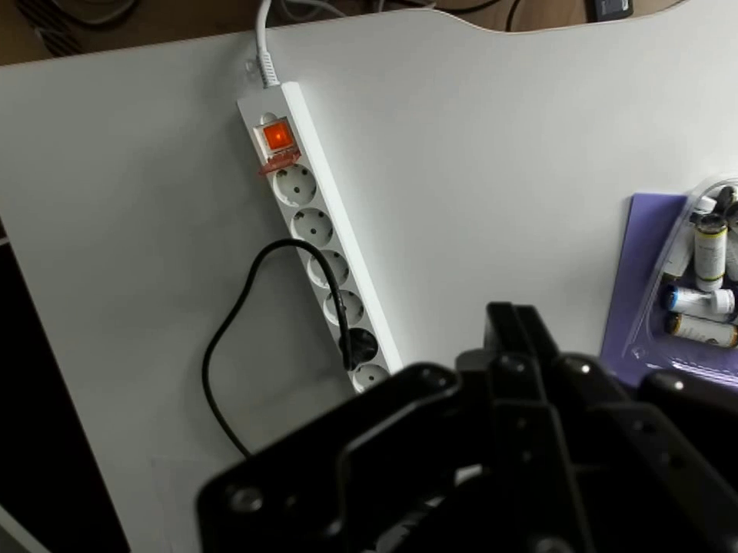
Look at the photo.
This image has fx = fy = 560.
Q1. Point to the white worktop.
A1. (471, 154)

